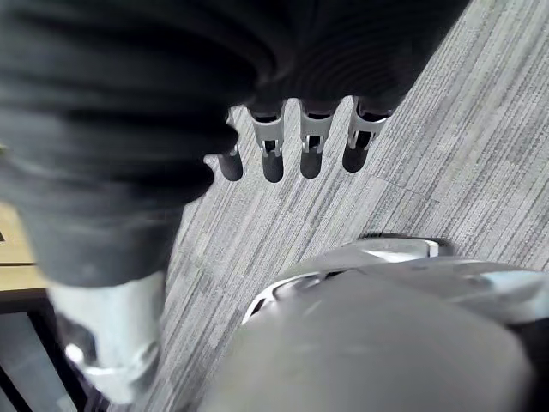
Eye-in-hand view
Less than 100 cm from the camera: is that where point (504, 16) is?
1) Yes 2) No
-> 1
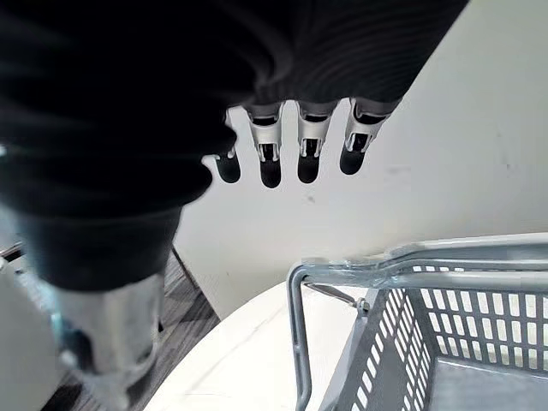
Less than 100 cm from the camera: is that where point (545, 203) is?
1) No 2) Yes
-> 2
